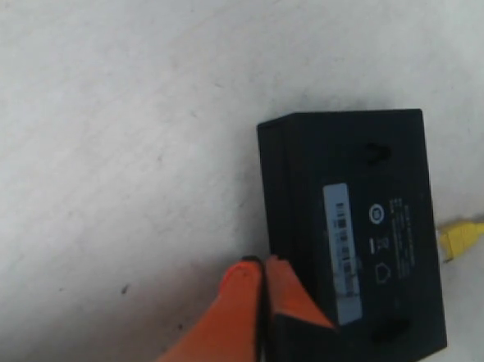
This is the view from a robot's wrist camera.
1. left or right of the gripper, the white label?
Options: right | left
right
2. Which way in the onboard image, up or down, gets the tool pointing at the white label?
Options: up | down
up
3. How far away from the viewer does the white label sit?
Options: 12 cm | 17 cm
12 cm
